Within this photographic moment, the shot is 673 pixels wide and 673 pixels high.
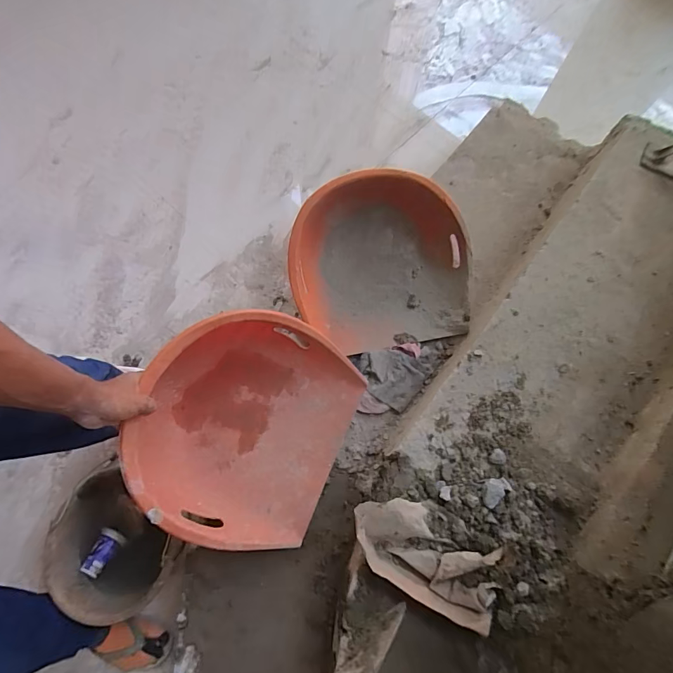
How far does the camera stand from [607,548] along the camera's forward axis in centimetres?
63.4

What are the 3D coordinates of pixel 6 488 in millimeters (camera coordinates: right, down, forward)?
(-835, 383, 1007)

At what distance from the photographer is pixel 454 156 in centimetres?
115.9

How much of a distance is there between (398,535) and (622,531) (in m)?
0.35

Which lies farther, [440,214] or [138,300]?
[138,300]

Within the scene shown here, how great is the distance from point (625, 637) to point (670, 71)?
5.926 ft

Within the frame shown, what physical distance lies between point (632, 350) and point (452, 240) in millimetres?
457

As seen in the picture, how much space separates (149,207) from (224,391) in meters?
0.78

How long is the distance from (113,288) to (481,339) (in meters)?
1.06

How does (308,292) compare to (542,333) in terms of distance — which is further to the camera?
(308,292)

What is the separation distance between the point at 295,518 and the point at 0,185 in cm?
143.5

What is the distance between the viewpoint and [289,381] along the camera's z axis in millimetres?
857

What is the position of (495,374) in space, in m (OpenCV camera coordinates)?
(0.325, 0.077, 0.814)

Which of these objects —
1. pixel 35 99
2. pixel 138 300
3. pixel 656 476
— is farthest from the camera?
pixel 35 99

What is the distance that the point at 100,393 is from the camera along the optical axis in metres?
0.55

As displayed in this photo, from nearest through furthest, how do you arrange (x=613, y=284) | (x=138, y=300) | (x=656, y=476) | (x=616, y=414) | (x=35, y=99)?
(x=656, y=476) < (x=616, y=414) < (x=613, y=284) < (x=138, y=300) < (x=35, y=99)

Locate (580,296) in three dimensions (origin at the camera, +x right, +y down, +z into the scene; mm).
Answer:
(537, -87, 876)

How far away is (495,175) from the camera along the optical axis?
114.6 centimetres

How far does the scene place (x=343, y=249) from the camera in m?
1.03

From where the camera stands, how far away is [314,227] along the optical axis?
3.194ft

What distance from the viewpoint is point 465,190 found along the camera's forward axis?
1.13 m

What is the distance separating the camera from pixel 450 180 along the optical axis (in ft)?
3.65
